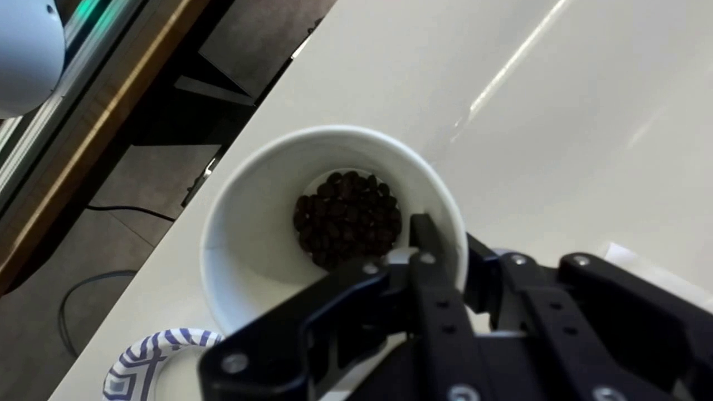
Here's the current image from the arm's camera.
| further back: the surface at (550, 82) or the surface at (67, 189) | The surface at (67, 189) |
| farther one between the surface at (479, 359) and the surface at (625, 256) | The surface at (625, 256) |
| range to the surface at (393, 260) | 0.137 metres |
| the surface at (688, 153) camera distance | 0.297 metres |
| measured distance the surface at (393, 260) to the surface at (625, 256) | 0.257 metres |
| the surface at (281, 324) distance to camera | 0.097 metres |
